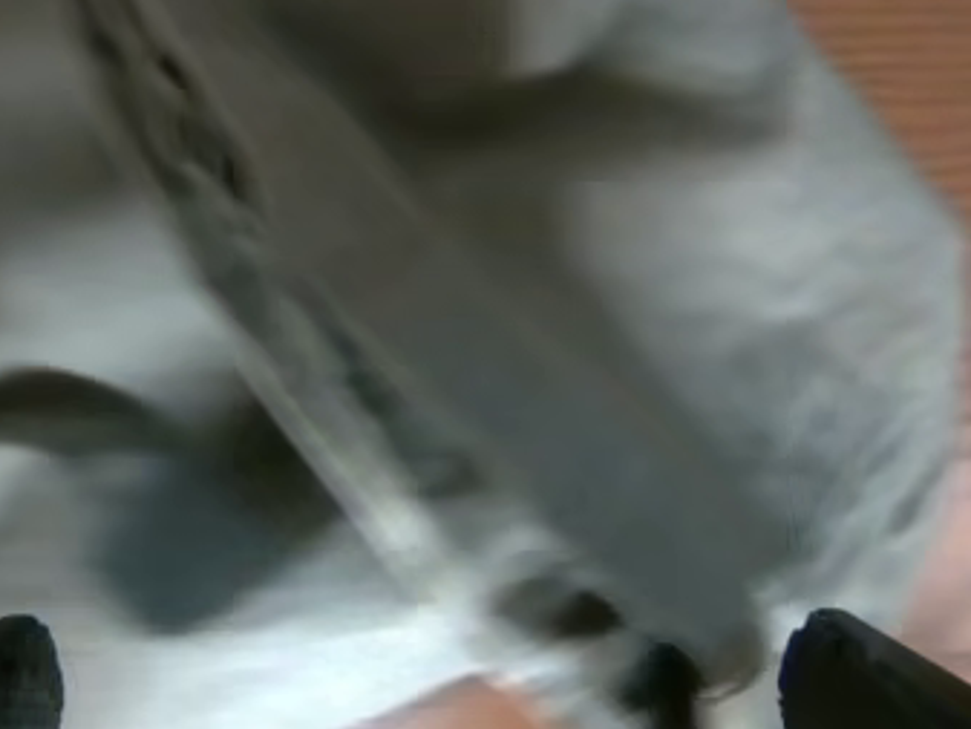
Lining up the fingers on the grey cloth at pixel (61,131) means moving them 2.1 inches to the left and 1.5 inches up.
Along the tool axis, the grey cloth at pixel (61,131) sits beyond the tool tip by 2.7 inches.
